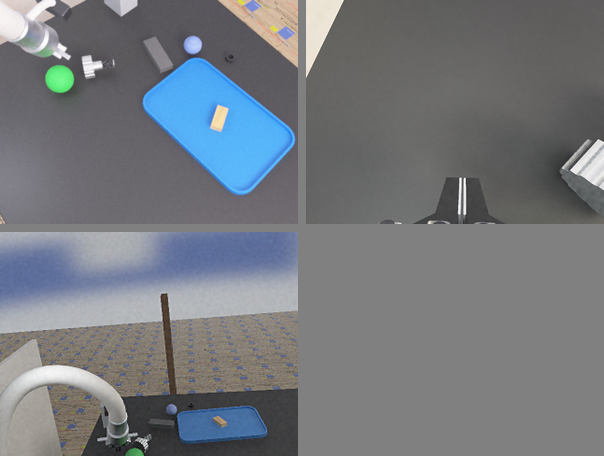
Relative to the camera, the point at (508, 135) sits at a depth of 5.8 inches.
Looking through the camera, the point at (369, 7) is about 7.0 inches away.
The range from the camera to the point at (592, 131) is 5.6 inches.
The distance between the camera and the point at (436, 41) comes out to 6.6 inches.
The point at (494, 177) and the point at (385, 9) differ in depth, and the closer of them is the point at (494, 177).
